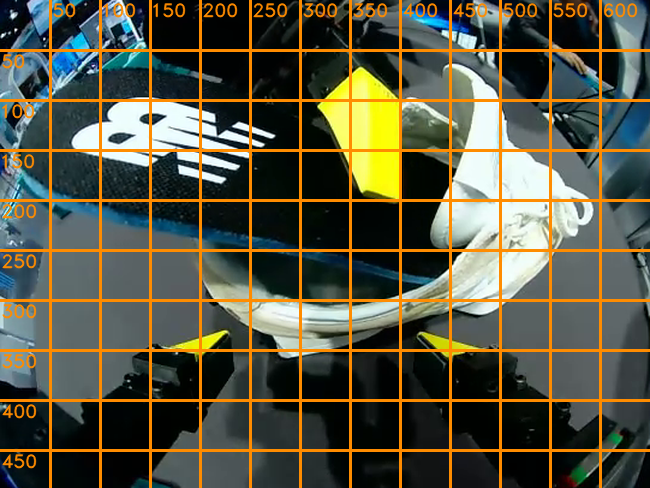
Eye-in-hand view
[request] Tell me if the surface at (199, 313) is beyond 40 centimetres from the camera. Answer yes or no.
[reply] no
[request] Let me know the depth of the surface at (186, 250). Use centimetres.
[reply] 22.2 centimetres
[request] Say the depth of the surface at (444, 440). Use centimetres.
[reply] 13.0 centimetres
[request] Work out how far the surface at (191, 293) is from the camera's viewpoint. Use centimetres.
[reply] 20.3 centimetres
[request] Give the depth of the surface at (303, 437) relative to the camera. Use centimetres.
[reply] 14.6 centimetres
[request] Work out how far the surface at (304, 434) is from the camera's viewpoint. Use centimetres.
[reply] 14.7 centimetres
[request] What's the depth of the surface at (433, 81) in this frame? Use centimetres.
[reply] 30.0 centimetres
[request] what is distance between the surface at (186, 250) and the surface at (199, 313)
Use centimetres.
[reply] 6.5 centimetres
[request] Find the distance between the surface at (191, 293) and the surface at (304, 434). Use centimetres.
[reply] 15.1 centimetres
